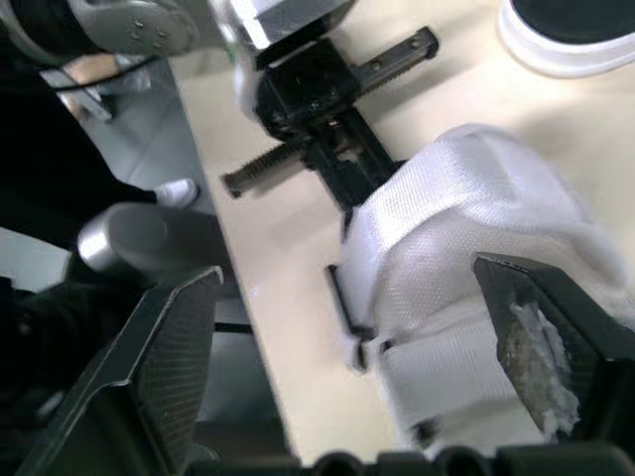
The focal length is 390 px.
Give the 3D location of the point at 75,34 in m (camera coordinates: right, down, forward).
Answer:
(-0.138, -0.115, 0.213)

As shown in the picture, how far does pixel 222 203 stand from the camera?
24.8 centimetres

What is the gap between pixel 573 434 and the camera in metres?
0.067

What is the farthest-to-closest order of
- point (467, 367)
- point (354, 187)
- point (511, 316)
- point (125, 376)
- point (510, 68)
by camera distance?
point (510, 68) > point (354, 187) > point (467, 367) > point (511, 316) > point (125, 376)

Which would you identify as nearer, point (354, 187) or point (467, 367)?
point (467, 367)

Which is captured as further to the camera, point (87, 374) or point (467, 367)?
point (467, 367)

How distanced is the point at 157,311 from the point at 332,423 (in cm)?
14.4

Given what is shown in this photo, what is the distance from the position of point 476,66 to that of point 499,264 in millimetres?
186

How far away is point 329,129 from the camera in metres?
0.183

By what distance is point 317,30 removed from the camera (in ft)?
0.453

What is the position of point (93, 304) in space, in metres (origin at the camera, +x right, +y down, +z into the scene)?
(-0.190, 0.055, 0.318)

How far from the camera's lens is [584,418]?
6.5 centimetres

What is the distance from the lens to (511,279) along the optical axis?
85 millimetres

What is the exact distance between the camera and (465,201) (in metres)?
0.105

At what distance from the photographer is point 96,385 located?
60 millimetres

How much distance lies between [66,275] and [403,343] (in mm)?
356

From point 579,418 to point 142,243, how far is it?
1.283 feet

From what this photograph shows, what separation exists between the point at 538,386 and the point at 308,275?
154 mm

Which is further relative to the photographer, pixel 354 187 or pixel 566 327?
pixel 354 187

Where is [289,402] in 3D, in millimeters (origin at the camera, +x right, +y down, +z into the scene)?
(-16, 84, 197)

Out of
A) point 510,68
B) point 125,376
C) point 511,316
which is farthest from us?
point 510,68

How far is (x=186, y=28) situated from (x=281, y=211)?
118mm

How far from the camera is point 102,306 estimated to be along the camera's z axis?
1.070ft
